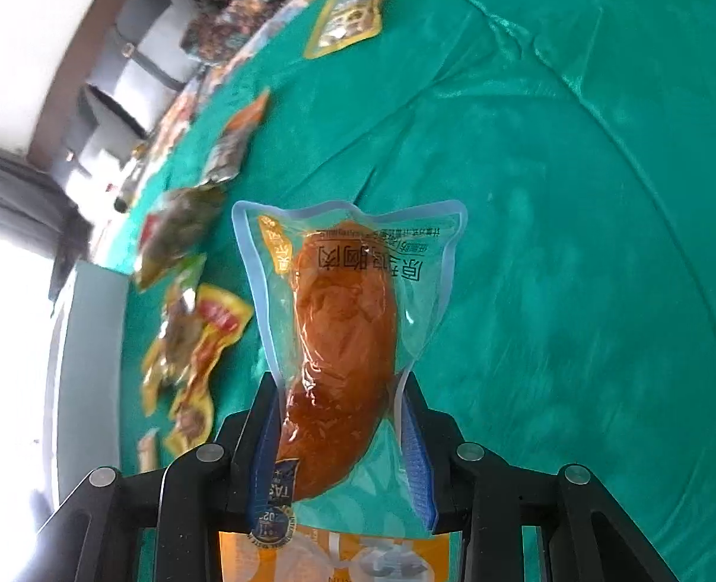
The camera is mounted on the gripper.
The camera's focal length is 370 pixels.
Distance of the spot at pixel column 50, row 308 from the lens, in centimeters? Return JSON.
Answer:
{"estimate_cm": 145.9}
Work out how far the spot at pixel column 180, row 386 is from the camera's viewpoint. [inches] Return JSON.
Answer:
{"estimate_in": 10.9}
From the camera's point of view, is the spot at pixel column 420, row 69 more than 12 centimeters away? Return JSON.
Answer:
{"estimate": true}
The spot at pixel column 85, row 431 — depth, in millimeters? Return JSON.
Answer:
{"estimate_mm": 375}
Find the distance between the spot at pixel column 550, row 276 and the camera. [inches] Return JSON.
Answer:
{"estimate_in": 5.4}
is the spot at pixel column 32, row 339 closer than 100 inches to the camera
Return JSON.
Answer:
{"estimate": true}
